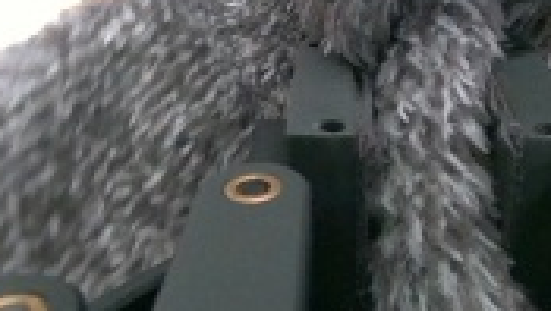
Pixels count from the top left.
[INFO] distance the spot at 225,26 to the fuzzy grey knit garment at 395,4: 35mm.
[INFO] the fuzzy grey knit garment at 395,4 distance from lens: 97mm.
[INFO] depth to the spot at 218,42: 120mm.
